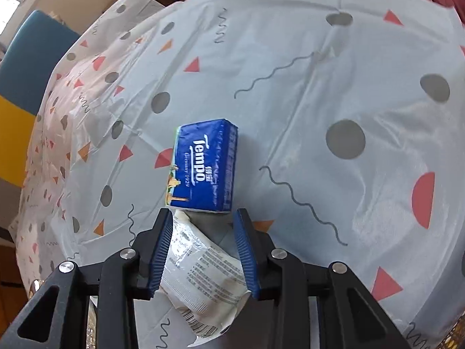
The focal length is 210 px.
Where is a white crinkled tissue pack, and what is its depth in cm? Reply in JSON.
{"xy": [203, 274], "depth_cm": 12.8}
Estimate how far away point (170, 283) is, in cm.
13.0
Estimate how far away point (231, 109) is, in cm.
19.3
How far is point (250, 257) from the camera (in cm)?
8.0
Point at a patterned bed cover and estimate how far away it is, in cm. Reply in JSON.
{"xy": [343, 84], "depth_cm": 13.4}
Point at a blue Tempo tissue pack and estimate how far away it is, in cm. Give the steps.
Location: (203, 168)
Opposite edges: (197, 211), (205, 121)
Size in the image = √((205 − 197)² + (211 − 121)²) = 90 px
Real size ≈ 7.2 cm
Depth = focal length × real size ÷ size in the image = 210 × 7.2 ÷ 90 = 16.8 cm
